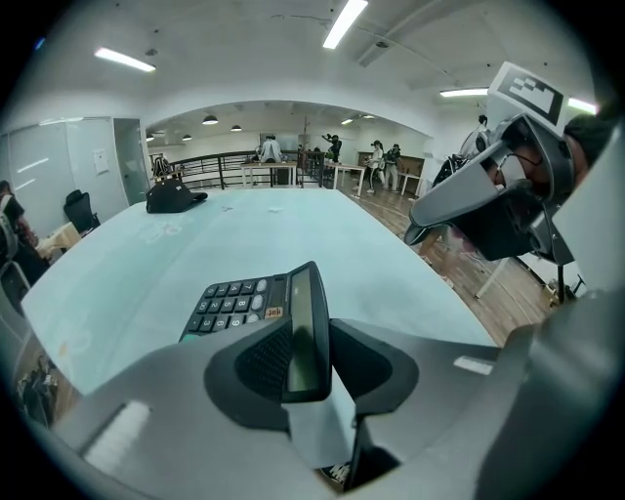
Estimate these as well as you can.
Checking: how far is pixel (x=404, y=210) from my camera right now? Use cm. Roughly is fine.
Somewhere near 317 cm.
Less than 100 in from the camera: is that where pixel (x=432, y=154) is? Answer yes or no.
no
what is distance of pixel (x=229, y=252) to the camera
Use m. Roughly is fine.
It's roughly 0.25 m from the lens.
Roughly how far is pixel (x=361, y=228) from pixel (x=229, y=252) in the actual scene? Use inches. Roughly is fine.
About 12 in.
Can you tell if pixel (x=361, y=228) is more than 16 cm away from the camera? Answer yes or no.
yes
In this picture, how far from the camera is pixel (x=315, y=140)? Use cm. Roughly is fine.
Looks like 495 cm.
